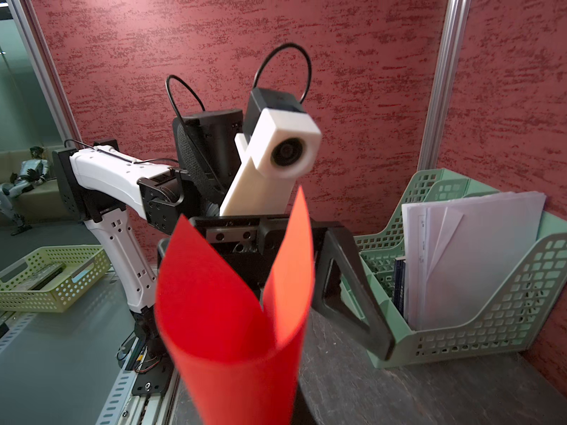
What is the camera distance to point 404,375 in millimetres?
505

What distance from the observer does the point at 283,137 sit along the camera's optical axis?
131mm

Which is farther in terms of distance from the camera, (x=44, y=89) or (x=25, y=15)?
(x=44, y=89)

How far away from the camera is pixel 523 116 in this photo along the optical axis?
510 millimetres

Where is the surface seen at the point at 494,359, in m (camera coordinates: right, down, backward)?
(0.427, 0.280, -0.536)

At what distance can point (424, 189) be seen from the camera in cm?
72.3

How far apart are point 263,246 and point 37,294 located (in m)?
0.822

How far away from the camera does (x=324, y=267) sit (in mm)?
186

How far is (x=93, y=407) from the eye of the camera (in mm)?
443

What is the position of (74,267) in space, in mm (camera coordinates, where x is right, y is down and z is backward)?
(-766, 189, -804)

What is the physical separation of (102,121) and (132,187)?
50.4 centimetres

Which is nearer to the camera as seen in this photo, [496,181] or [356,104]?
[496,181]

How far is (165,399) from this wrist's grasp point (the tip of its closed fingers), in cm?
3.7

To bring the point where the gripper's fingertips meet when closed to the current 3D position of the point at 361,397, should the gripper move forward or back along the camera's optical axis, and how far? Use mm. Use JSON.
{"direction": "back", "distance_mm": 17}

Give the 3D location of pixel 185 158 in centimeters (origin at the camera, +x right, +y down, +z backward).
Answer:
(-9.8, -5.0, -22.8)

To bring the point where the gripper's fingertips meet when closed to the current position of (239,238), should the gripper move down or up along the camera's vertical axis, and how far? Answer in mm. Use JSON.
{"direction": "up", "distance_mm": 32}

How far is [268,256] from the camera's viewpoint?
17.8 cm

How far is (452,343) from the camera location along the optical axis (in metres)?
0.515

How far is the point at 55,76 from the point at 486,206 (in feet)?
3.320

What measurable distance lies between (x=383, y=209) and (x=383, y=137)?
0.223 m

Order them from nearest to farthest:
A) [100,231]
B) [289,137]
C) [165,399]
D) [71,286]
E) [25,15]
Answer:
[165,399] → [289,137] → [100,231] → [25,15] → [71,286]

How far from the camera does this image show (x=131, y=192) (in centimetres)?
29.1

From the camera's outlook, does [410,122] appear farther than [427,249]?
Yes

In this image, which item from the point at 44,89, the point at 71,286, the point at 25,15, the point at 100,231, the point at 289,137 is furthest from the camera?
the point at 71,286

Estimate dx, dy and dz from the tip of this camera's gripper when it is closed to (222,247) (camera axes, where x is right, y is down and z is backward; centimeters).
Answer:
(-3.6, -2.6, -7.5)

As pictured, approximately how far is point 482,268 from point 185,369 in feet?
2.005

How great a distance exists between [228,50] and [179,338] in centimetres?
68.6
